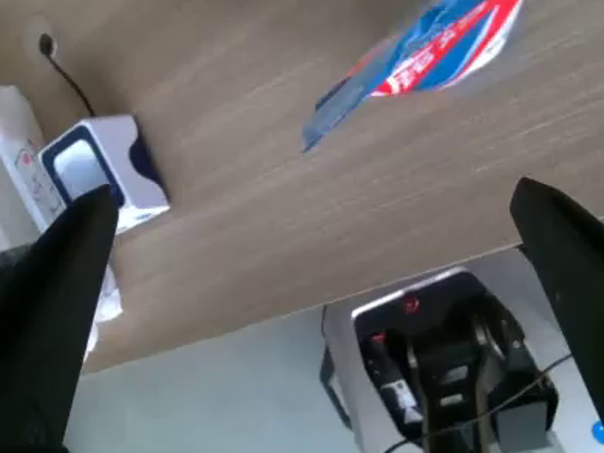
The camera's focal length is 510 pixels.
| pixel (173, 283) camera depth | 547 mm |
| pixel (337, 65) vs pixel (189, 108) closest | pixel (337, 65) |
| pixel (508, 90) distance from viewpoint | 377 mm |
| spatial distance pixel (508, 90) to pixel (173, 283) | 375 mm |
